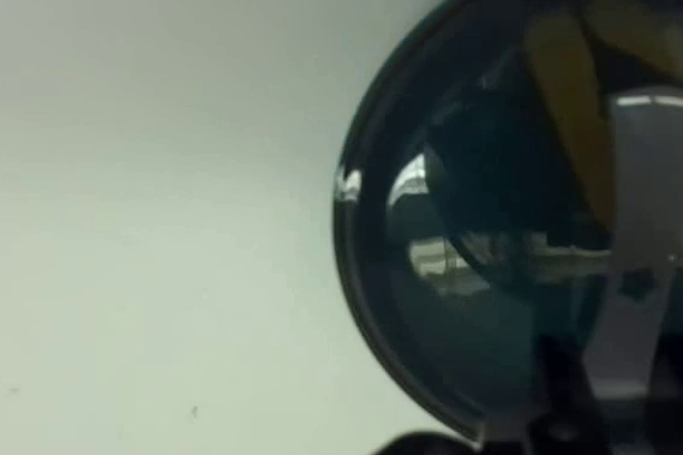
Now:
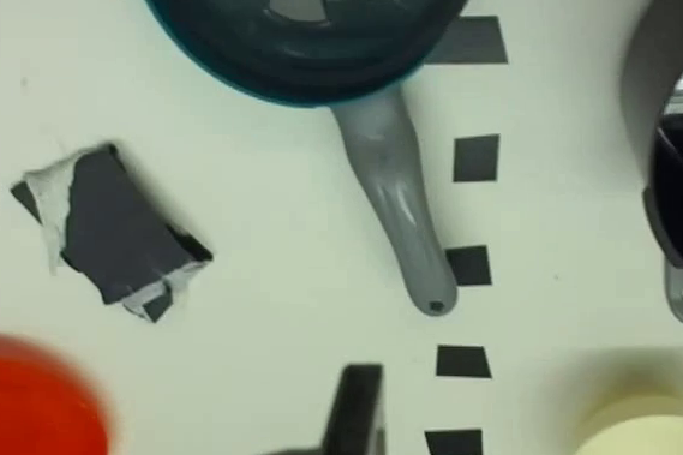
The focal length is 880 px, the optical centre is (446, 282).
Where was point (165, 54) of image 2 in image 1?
[381, 372]
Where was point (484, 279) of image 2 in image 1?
out of view
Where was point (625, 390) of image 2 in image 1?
out of view
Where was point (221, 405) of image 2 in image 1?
out of view
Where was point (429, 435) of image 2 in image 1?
out of view
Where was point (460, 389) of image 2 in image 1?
out of view
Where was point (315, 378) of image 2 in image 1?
out of view
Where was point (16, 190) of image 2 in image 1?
out of view
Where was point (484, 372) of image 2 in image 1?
out of view
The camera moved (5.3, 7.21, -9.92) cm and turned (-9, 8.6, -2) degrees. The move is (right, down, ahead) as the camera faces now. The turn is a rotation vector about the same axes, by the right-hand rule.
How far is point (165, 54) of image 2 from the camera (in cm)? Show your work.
In image 1: (381, 372)
Lens distortion: small
Corrected for the turn = (381, 372) rotated by (9, -8.6, 2) degrees = (245, 229)
Shift in y = 229 - 54 = 175 px
Pixels from centre = 229 - 282 = -53 px
Depth = (focal length * move down - pixels from centre * move ahead) / shift = (880 * 7.21 - (-53) * (-9.92)) / 175 = (6344.8 - 525.76) / 175 = 5819.04 / 175 = 33.3 cm
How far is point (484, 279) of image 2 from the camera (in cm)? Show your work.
In image 1: out of view, so can't triangulate
Estimated depth ~ 38.2 cm
